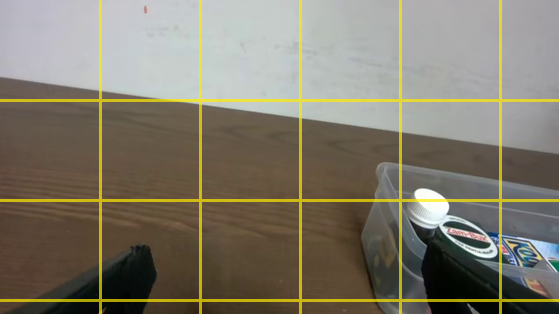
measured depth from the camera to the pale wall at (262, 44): 54.4 cm
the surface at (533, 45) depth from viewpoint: 57.0 cm
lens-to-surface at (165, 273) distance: 26.5 cm
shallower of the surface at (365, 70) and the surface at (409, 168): The surface at (409, 168)
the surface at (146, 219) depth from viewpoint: 31.5 cm
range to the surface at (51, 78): 55.8 cm
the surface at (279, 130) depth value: 56.3 cm
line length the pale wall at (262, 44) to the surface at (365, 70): 21.6 cm
